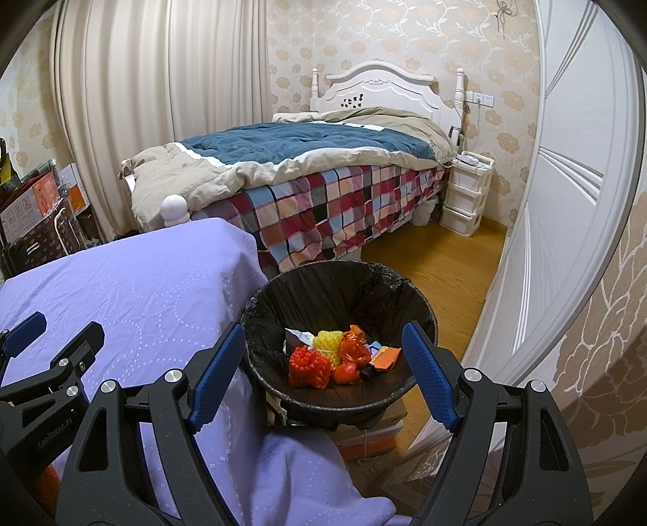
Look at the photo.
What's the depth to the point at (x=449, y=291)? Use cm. 116.7 cm.
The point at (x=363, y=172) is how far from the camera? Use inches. 35.3 in.
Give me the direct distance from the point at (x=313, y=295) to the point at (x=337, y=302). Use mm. 49 mm.
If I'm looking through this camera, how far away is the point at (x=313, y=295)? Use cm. 43.0 cm.
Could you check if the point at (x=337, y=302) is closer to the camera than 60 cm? Yep.
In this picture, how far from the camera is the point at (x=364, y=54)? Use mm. 1703 mm.
